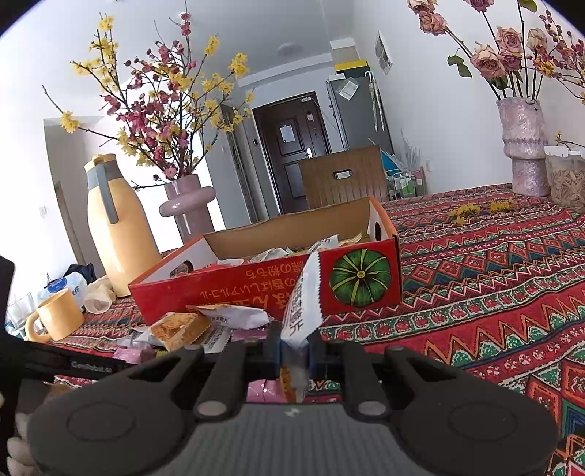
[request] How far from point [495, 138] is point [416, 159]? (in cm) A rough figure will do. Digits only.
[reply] 127
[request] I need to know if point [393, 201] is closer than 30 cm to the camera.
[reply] No
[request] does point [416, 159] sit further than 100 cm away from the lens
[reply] Yes
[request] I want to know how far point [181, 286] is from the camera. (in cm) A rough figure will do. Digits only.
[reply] 28
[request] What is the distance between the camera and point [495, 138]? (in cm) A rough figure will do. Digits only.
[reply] 73
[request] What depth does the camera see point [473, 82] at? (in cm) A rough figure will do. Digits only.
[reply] 71
